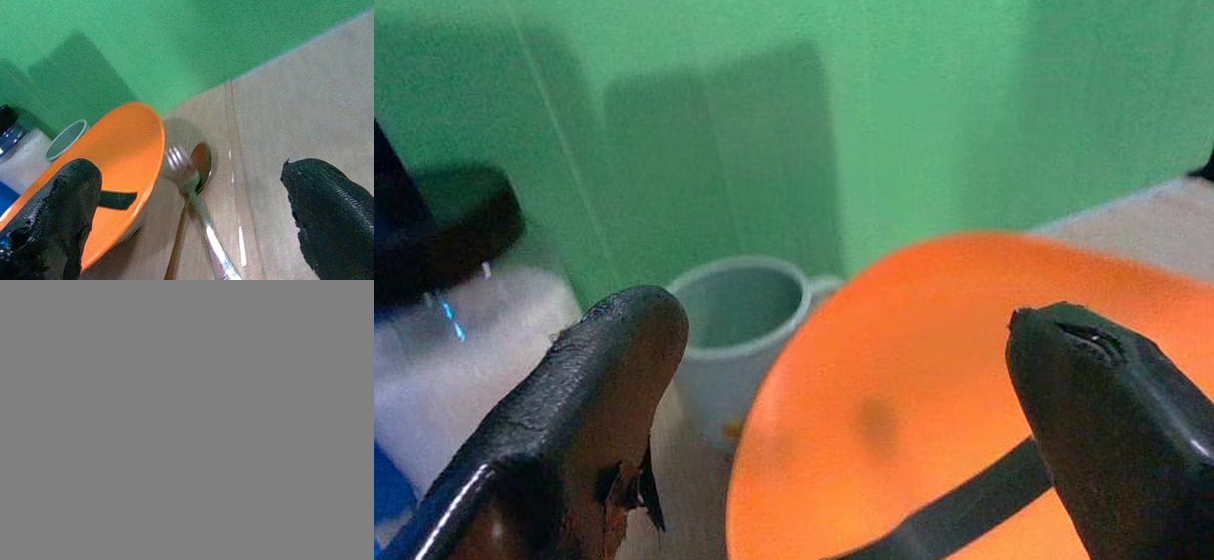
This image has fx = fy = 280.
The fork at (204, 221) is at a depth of 265 mm.
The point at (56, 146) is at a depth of 456 mm.
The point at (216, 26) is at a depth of 389 mm.
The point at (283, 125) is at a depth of 311 mm.
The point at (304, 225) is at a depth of 90 mm.
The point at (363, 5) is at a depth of 364 mm.
